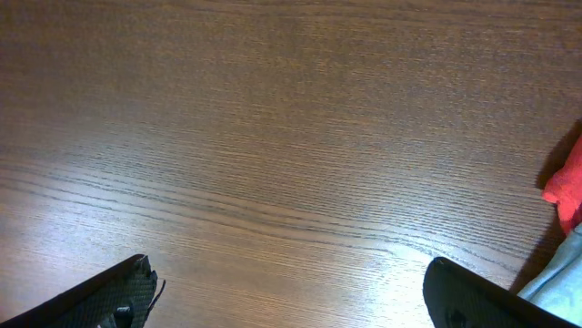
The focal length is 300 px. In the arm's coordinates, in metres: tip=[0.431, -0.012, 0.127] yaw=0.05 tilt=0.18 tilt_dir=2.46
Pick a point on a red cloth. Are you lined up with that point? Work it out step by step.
Red cloth: at (562, 191)
Going straight down, the gripper lands at: (313, 155)
Error right in the picture: about 0.164 m
Error up in the picture: about -0.014 m
Picture right, in the arm's axes = (cos(yaw), sin(yaw)) = (cos(0.05), sin(0.05)) = (0.999, 0.050)
Picture up, in the arm's axes = (-sin(yaw), cos(yaw)) = (-0.050, 0.999)
Move = error right * picture right + error up * picture up = 0.164 * (0.999, 0.050) + (-0.014) * (-0.050, 0.999) = (0.165, -0.006) m
New position = tip + move = (0.431, -0.012) + (0.165, -0.006) = (0.596, -0.018) m
Length of the move = sqrt(0.165^2 + (-0.006)^2) = 0.165 m
Lined up (within 0.02 m)? 0.165 >= 0.02, so no
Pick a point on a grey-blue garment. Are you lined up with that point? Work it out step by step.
Grey-blue garment: at (552, 291)
Going straight down, the gripper lands at: (313, 155)
Error right in the picture: about 0.175 m
Error up in the picture: about -0.090 m
Picture right, in the arm's axes = (cos(yaw), sin(yaw)) = (cos(0.05), sin(0.05)) = (0.999, 0.050)
Picture up, in the arm's axes = (-sin(yaw), cos(yaw)) = (-0.050, 0.999)
Move = error right * picture right + error up * picture up = 0.175 * (0.999, 0.050) + (-0.090) * (-0.050, 0.999) = (0.179, -0.081) m
New position = tip + move = (0.431, -0.012) + (0.179, -0.081) = (0.610, -0.093) m
Length of the move = sqrt(0.179^2 + (-0.081)^2) = 0.196 m
Lined up (within 0.02 m)? 0.196 >= 0.02, so no
